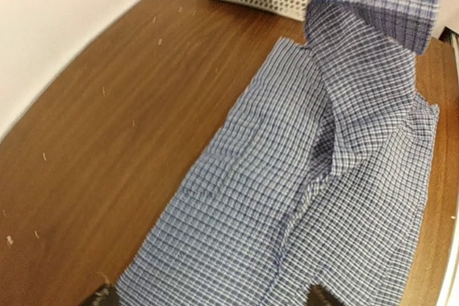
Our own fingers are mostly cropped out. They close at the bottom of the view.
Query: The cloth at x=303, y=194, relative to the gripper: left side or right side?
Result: Right, judging by the image.
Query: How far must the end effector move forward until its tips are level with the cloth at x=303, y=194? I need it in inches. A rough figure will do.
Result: Something like 7in.
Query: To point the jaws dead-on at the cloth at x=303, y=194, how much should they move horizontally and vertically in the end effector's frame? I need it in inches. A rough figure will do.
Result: The gripper should go 4in right and 2in down.
